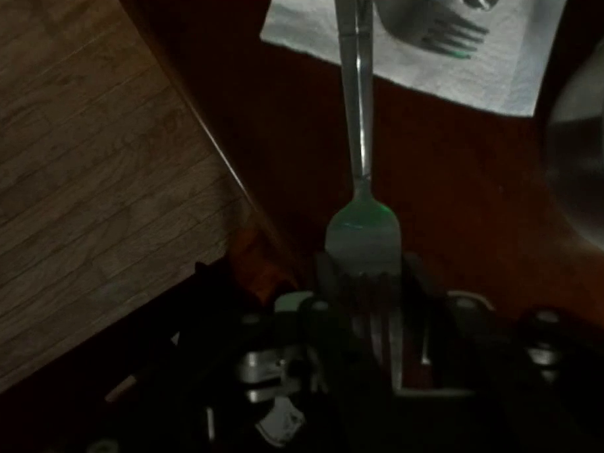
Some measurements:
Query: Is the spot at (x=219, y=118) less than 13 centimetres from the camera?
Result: nope
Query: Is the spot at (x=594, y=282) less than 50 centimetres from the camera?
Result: yep
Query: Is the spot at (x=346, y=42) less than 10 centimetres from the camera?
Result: nope
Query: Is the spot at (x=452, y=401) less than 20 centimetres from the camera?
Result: yep
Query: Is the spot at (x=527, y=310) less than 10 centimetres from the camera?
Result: nope
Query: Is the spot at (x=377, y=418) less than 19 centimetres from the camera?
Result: yep
